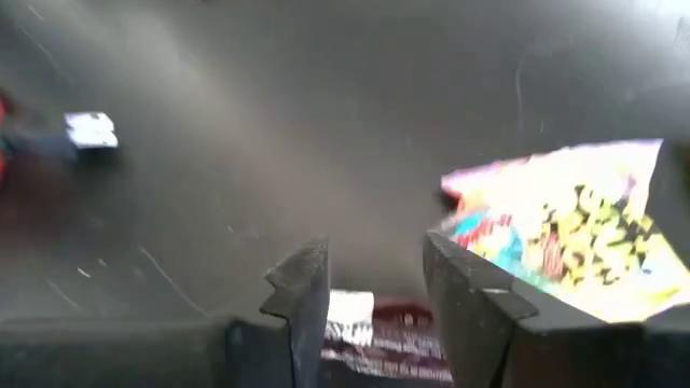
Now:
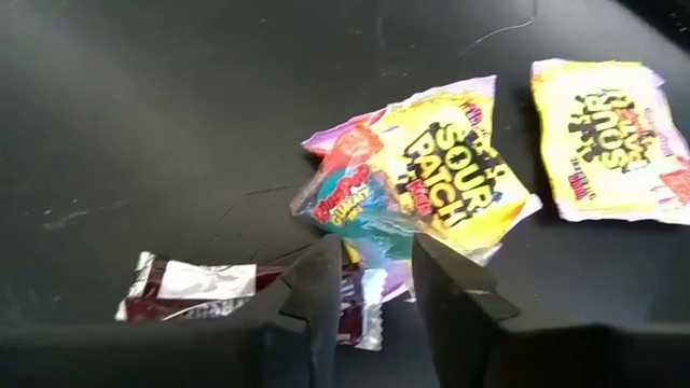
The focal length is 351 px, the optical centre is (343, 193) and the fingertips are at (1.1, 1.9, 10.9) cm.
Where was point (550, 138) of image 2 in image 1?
out of view
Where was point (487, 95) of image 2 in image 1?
[649, 159]
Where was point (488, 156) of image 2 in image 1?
[640, 226]
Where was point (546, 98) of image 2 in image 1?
out of view
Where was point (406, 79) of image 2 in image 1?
[544, 134]
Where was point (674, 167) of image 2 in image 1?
out of view
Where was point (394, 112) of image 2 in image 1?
[537, 163]
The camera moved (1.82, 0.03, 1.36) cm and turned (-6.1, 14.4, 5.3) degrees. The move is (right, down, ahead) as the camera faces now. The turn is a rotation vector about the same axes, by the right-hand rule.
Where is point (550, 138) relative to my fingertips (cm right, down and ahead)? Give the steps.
Same point in image 1: out of view, so can't triangulate
Estimated depth: about 15.5 cm
Right of the camera = (x - centre x) * depth / focal length = (550 - 343) * 15.5 / 351 = 9.1 cm
Down from the camera = (y - centre y) * depth / focal length = (138 - 193) * 15.5 / 351 = -2.4 cm
From the fingertips = (right, down, depth) - fingertips = (9.1, -2.4, 15.5) - (1.1, 1.9, 10.9) = (8.0, -4.3, 4.6) cm
Between the fingers? no
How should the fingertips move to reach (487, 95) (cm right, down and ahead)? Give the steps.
Same point in image 1: (649, 159)
Lens distortion: small, but the point shifts too little to triangulate reliably
Estimated depth: about 14.4 cm
Right of the camera = (x - centre x) * depth / focal length = (487 - 343) * 14.4 / 351 = 5.9 cm
Down from the camera = (y - centre y) * depth / focal length = (95 - 193) * 14.4 / 351 = -4.0 cm
From the fingertips = (right, down, depth) - fingertips = (5.9, -4.0, 14.4) - (1.1, 1.9, 10.9) = (4.8, -5.9, 3.5) cm
Between the fingers? no
